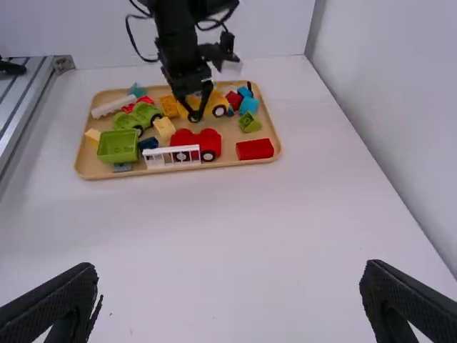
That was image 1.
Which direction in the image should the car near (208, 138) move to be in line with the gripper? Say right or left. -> right
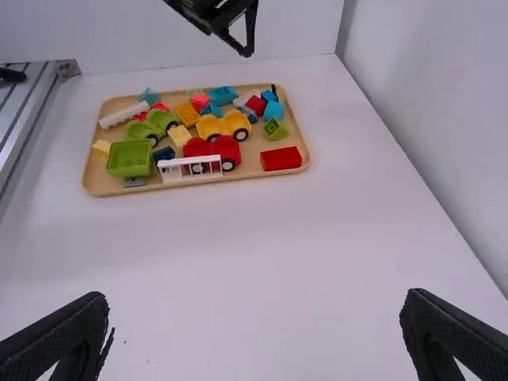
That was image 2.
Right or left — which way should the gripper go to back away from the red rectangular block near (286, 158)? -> left
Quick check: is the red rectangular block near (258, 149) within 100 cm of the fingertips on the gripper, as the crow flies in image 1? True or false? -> true
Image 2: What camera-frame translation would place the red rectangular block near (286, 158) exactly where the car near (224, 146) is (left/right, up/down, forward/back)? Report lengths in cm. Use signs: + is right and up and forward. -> [-10.3, 2.1, 0.7]
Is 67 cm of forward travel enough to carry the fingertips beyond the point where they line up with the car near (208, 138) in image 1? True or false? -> true
